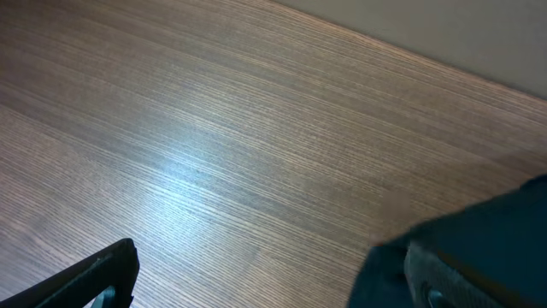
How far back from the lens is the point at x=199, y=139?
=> Around 30.0 centimetres.
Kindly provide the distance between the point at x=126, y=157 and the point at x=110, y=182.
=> Around 3.0 centimetres.
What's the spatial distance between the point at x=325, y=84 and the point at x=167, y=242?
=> Around 23.7 centimetres.
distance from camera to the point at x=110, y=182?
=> Around 28.6 centimetres.
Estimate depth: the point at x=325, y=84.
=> Around 32.0 centimetres.
